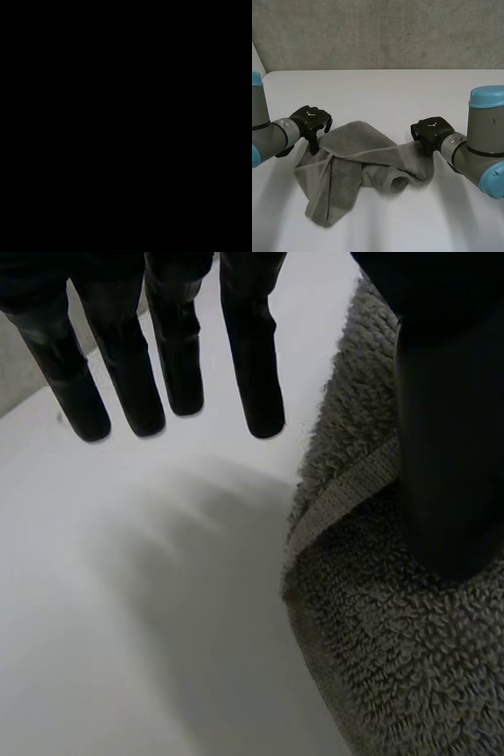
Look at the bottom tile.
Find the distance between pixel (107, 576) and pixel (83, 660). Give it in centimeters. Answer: about 5.8cm
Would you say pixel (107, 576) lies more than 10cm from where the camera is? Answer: yes
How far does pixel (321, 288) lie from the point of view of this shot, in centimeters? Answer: about 49.4cm
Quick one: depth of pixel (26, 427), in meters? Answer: about 0.469m
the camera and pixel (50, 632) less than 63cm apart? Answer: yes
